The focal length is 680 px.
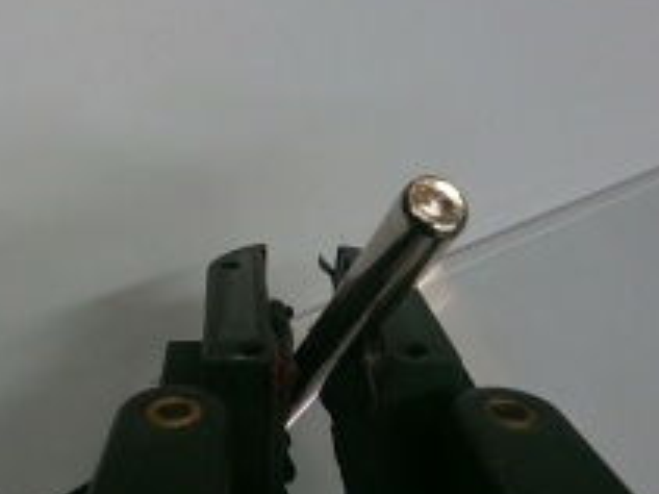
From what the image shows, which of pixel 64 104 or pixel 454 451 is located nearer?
pixel 454 451

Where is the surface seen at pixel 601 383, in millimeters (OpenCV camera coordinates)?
(55, 28, 147)

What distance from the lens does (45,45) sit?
141mm

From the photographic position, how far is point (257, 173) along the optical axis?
14.3 centimetres

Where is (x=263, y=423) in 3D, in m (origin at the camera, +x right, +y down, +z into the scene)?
(-0.008, 0.021, 0.078)

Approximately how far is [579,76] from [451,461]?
0.493ft

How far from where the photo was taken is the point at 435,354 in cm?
8.2

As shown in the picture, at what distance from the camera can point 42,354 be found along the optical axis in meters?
0.109

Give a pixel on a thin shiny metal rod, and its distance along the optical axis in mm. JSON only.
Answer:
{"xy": [388, 276], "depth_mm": 77}

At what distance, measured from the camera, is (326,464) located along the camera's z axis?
0.325 ft

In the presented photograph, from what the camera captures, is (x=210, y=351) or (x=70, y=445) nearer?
(x=210, y=351)

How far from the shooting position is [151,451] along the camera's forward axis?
6.4 cm

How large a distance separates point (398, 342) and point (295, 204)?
0.211 ft

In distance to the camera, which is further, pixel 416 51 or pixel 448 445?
pixel 416 51

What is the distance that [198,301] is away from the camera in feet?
0.408

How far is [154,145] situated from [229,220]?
0.023 meters

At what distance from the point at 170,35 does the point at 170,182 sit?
4.1 cm

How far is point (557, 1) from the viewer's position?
0.211 metres
